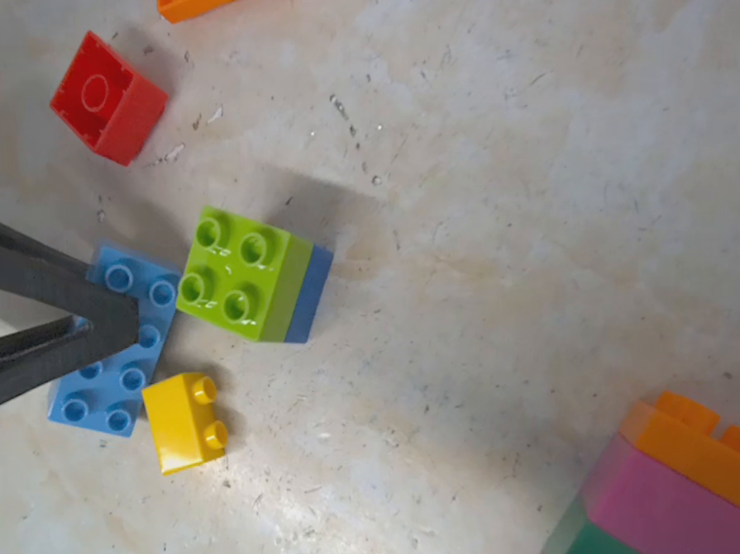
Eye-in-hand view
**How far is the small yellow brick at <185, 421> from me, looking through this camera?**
18.6 centimetres

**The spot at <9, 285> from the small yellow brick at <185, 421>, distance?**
7.2 centimetres

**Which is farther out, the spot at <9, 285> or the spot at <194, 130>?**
the spot at <194, 130>

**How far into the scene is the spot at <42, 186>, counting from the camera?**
23.4 centimetres

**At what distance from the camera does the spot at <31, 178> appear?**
23.7 centimetres

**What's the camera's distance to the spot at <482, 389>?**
17.4 centimetres

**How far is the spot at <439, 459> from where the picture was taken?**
17.6 centimetres

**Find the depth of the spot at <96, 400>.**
19.4 centimetres

